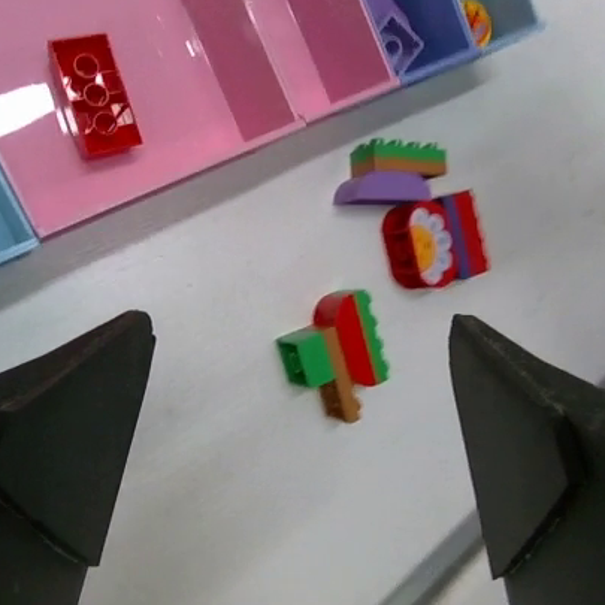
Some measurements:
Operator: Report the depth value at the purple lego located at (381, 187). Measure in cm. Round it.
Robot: Close to 40 centimeters.
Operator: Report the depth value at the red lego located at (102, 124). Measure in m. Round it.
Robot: Roughly 0.32 meters.
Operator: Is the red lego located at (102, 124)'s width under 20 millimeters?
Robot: No.
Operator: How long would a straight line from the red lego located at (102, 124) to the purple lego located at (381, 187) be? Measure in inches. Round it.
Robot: They're about 7 inches apart.
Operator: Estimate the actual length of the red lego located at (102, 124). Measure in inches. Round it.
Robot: I make the red lego located at (102, 124) about 3 inches.
